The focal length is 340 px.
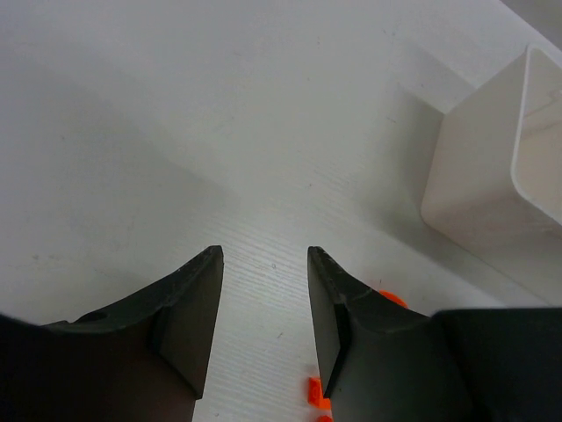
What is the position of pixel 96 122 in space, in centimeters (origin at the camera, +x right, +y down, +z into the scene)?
(-11.7, -5.8, 21.3)

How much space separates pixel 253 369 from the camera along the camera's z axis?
21.4 cm

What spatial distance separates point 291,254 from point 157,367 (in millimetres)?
174

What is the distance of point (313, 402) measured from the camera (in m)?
0.219

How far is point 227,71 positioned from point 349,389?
0.243 metres

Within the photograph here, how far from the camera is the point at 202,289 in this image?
0.110 meters

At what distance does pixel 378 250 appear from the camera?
273 millimetres

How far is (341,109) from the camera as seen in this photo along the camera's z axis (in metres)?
0.293

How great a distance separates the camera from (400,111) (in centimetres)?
32.0

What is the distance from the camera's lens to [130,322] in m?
0.068

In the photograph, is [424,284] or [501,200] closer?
[501,200]

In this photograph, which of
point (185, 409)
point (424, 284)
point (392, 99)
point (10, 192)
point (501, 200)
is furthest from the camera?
point (392, 99)

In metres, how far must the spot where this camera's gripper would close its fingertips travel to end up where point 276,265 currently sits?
0.089

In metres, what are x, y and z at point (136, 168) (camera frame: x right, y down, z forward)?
(-0.092, -0.030, 0.215)

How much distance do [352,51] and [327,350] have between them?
0.295 m

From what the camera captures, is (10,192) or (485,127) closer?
(10,192)

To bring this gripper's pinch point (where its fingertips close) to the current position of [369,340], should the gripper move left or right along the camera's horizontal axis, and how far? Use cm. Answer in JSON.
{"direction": "right", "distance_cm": 1.9}

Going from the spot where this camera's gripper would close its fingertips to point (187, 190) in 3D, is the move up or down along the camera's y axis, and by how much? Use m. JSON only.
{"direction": "up", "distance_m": 0.033}

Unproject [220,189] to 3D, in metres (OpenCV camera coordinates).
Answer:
(-0.042, -0.018, 0.234)

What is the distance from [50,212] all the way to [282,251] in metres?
0.142

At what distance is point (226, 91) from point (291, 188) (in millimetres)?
86

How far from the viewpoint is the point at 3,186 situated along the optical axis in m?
0.186

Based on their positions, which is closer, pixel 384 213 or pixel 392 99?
pixel 384 213

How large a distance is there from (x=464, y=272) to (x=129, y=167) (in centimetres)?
28.4

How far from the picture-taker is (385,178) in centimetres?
29.3

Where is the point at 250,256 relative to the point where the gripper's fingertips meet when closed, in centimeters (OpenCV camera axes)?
(-1.6, 1.1, 8.1)

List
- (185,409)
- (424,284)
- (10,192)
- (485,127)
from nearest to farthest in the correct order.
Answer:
(185,409) < (10,192) < (485,127) < (424,284)
